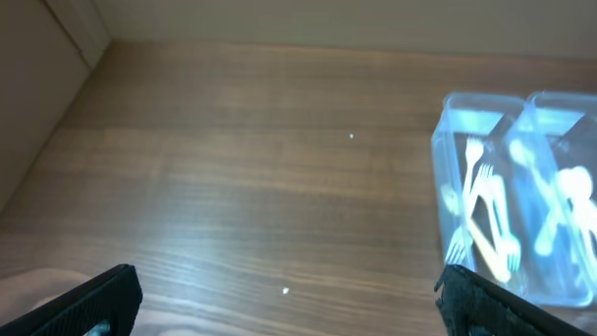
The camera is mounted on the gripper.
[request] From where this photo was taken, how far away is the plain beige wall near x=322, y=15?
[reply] 67.8 cm
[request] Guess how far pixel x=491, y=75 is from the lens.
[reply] 68.4 cm
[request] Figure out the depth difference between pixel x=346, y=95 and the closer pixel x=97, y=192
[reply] 10.5 cm
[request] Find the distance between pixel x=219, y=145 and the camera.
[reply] 60.3 cm
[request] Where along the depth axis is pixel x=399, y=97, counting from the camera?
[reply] 65.5 cm
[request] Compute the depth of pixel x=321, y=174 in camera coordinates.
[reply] 56.4 cm
